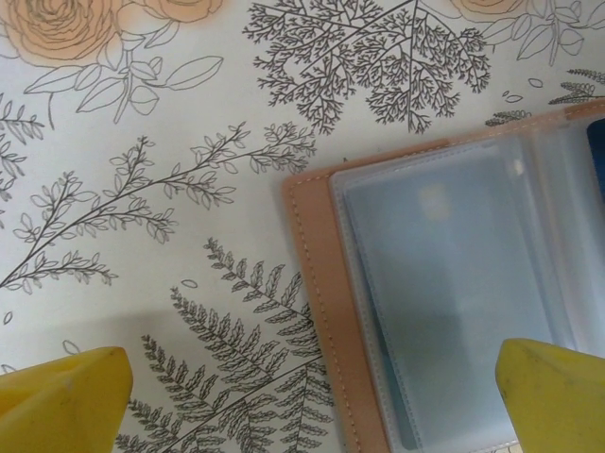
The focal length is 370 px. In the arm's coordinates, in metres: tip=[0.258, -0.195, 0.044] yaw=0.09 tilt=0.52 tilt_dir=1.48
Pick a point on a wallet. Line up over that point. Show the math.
Wallet: at (444, 249)
Spot straight below the gripper: (303, 334)
Gap right in the image ≈ 0.048 m
Gap up in the image ≈ 0.027 m
Image right, in the arm's axes = (cos(yaw), sin(yaw)) = (cos(0.09), sin(0.09)) = (0.996, 0.090)
Image up, in the arm's axes = (-sin(yaw), cos(yaw)) = (-0.090, 0.996)
Move = gap right × image right + gap up × image up = 0.048 × (0.996, 0.090) + 0.027 × (-0.090, 0.996) = (0.045, 0.031) m
New position = tip + move = (0.258, -0.195) + (0.045, 0.031) = (0.303, -0.164) m
Length of the move = √(0.045² + 0.031²) = 0.055 m
Lined up already (within 0.02 m)? 0.055 ≥ 0.02, so no
